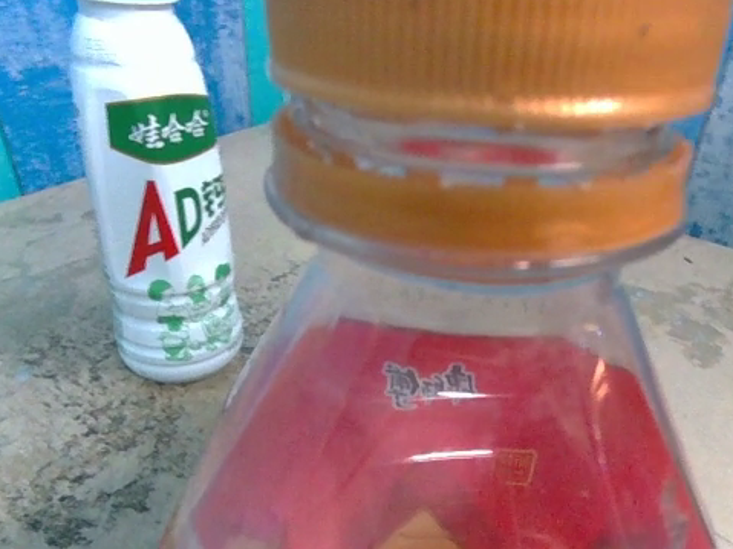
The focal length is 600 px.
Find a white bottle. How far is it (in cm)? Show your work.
Location: (138, 80)
Opposite edges: (90, 187), (220, 165)
Apparent span = sqrt((220 - 90)^2 + (187 - 165)^2) = 132 px
Real span: about 5.6 cm
Depth = focal length * real span / apparent span = 600 * 5.6 / 132 = 25.5 cm
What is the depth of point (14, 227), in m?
0.448
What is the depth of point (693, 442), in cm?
33.0
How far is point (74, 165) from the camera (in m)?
0.542
